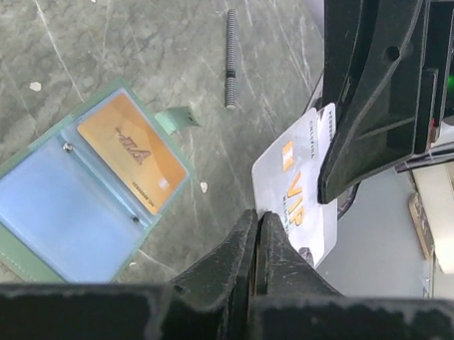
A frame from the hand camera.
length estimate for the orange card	0.086 m
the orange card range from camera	0.296 m
